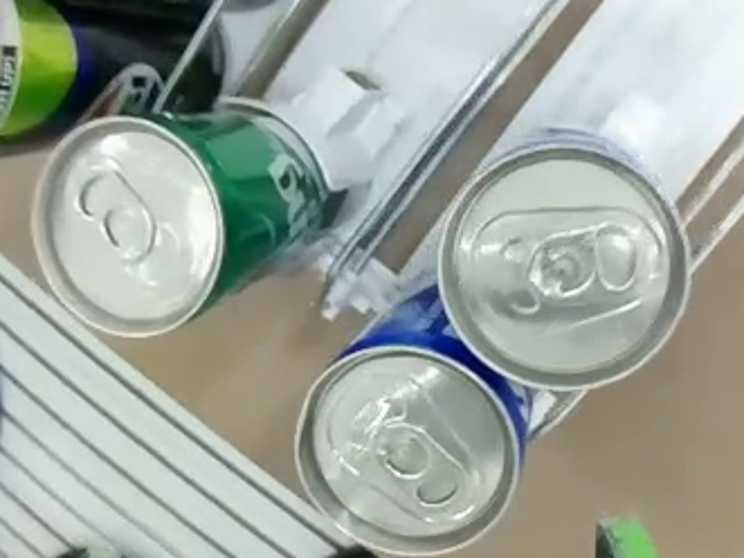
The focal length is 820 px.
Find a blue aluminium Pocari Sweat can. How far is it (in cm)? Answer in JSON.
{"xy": [410, 428], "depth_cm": 17.7}
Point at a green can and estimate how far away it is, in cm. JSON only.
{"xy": [160, 210], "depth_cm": 17.5}
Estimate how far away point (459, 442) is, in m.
0.176
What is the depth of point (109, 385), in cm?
51.7
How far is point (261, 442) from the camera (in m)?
0.345
